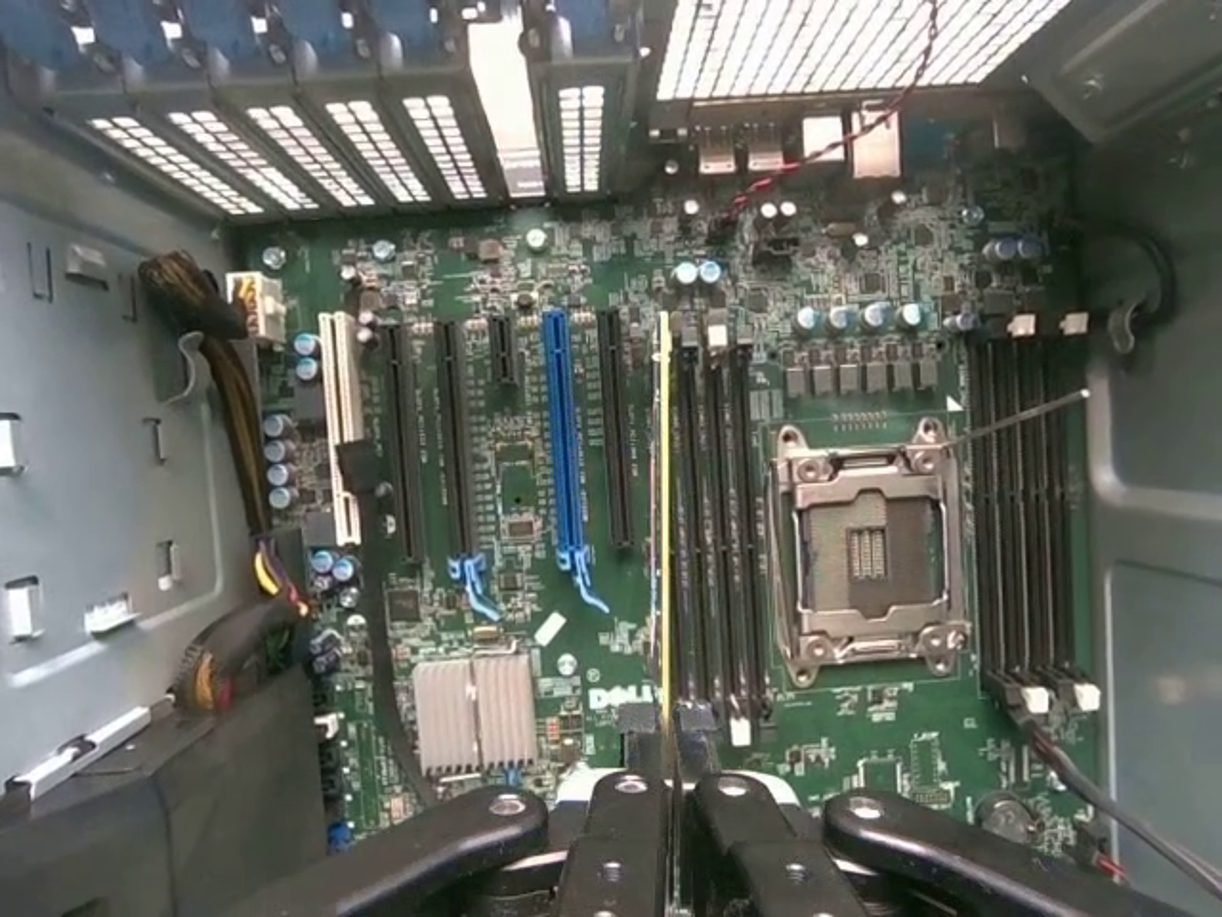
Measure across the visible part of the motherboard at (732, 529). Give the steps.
Real size: about 26.2 cm
Edges: (313, 567), (977, 508)
Size in pixels = sqrt((977 - 313)^2 + (567 - 508)^2) = 667 px
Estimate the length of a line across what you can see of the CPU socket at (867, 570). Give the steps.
Real size: about 8.4 cm
Edges: (860, 447), (872, 659)
Size in pixels = sqrt((872 - 860)^2 + (659 - 447)^2) = 212 px
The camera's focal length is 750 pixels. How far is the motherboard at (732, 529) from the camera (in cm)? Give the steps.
Distance from the camera = focal length * real size / size in pixels = 750 * 26.2 / 667 = 29.5 cm
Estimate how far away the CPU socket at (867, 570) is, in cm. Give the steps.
Distance from the camera = focal length * real size / size in pixels = 750 * 8.4 / 212 = 29.7 cm
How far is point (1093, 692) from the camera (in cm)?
28.4
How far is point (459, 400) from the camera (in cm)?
28.7
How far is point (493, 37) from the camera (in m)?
0.182
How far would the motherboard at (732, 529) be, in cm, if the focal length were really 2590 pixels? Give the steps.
Distance from the camera = focal length * real size / size in pixels = 2590 * 26.2 / 667 = 101.7 cm
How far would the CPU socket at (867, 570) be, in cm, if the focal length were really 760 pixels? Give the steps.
Distance from the camera = focal length * real size / size in pixels = 760 * 8.4 / 212 = 30.1 cm
